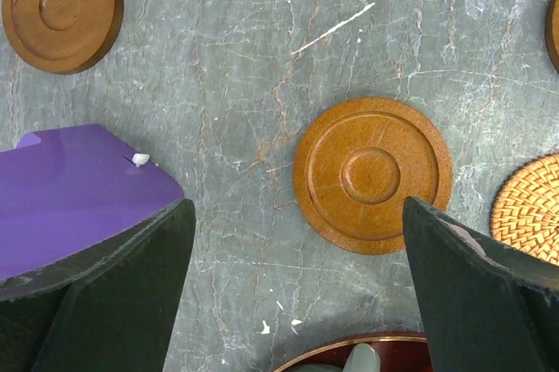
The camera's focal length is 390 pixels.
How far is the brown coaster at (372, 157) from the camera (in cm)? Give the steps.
True size ≈ 10.8 cm
Edges: (313, 227), (427, 120)
Size in pixels = √((427 − 313)² + (227 − 120)²) = 156 px
Depth = focal length × true size / size in pixels = 390 × 10.8 / 156 = 27.0 cm
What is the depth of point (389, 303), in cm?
27.8
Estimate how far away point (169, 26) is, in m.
0.306
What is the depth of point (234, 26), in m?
0.295
